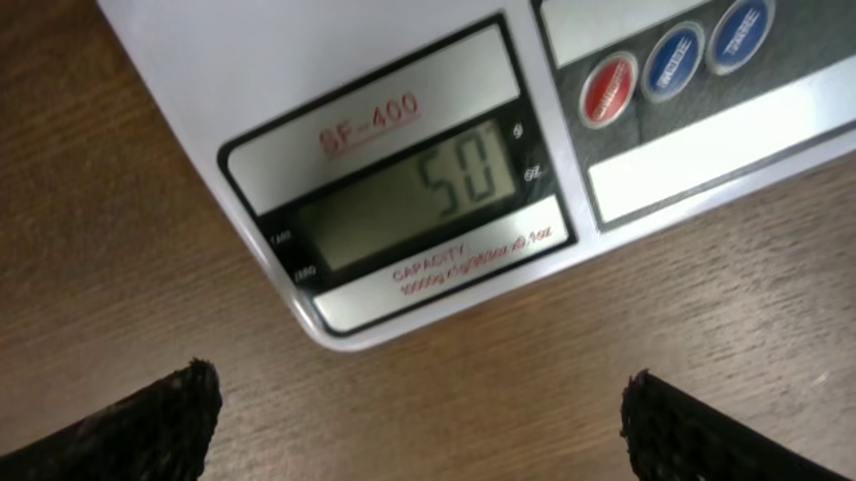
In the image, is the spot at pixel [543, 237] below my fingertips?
no

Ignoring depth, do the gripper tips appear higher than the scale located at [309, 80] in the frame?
no

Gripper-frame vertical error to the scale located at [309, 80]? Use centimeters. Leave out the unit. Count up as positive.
6.3

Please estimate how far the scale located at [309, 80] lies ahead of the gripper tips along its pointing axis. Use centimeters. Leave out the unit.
2.4

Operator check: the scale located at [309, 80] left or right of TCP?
left

